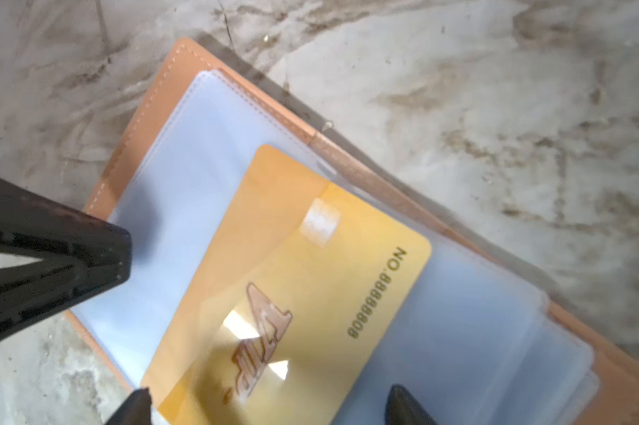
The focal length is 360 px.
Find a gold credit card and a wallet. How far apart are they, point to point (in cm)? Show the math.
Gold credit card: at (309, 267), depth ≈ 9.8 cm
Wallet: at (550, 404), depth ≈ 8.4 cm
Difference across the image ≈ 6.2 cm
Depth difference = 9.8 - 8.4 = 1.4 cm
Total distance = sqrt(difference across the image^2 + depth difference^2) = sqrt(6.2^2 + 1.4^2) = 6.4 cm
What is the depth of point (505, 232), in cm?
9.7
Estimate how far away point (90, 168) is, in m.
0.14
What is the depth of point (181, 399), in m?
0.11
